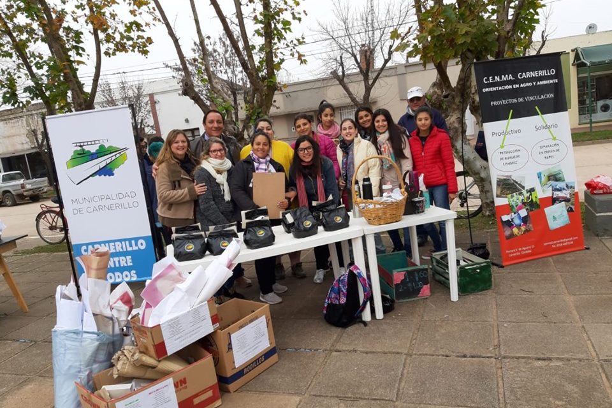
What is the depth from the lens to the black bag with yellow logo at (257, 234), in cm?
318.8
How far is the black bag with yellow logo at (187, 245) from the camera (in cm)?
311.5
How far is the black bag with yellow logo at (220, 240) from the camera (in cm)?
316.6
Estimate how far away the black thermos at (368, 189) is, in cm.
351.8
